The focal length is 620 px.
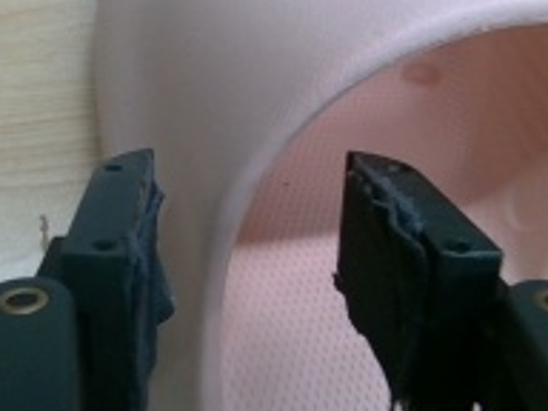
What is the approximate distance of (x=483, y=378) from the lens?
8.1 cm

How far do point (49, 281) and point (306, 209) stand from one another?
10.0cm

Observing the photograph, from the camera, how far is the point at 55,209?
14.2 centimetres

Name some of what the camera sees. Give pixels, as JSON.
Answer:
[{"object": "pink slipper", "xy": [381, 38]}]

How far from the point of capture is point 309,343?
0.499 ft

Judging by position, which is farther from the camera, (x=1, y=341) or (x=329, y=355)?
(x=329, y=355)

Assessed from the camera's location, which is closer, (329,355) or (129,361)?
(129,361)

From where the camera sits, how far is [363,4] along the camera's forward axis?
0.302 ft

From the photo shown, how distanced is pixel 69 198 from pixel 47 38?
1.86 inches

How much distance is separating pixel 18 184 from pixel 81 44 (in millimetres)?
45

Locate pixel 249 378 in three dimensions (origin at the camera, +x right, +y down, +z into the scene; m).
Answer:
(-0.006, 0.040, 0.144)

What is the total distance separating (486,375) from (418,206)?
0.024 metres

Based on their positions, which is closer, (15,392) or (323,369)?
(15,392)

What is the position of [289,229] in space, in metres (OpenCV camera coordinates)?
(0.003, 0.006, 0.162)

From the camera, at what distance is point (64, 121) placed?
0.497 feet

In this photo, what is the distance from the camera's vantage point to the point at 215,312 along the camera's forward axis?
0.091m

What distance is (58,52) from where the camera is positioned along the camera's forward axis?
159 mm

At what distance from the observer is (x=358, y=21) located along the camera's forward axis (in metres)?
0.089
